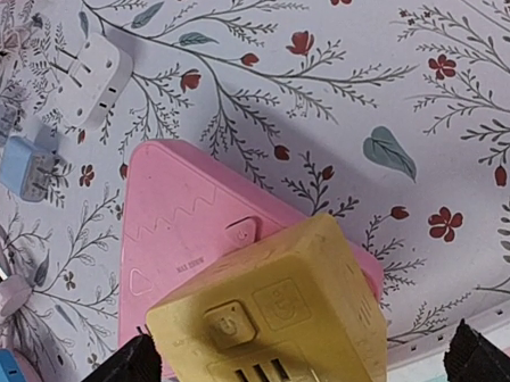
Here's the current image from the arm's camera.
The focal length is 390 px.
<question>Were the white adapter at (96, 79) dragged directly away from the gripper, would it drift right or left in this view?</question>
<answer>left</answer>
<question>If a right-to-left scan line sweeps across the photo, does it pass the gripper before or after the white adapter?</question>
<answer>before</answer>
